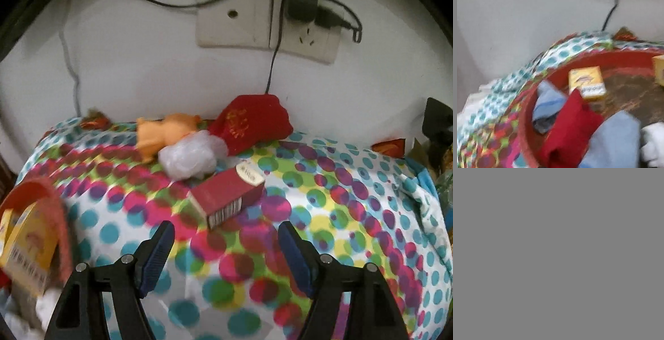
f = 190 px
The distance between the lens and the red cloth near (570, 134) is 18 cm.
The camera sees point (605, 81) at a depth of 34 cm.
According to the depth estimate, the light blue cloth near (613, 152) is 16 cm from the camera.
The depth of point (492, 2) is 60 cm.
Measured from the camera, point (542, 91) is 27 cm away.
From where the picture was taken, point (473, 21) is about 67 cm away.
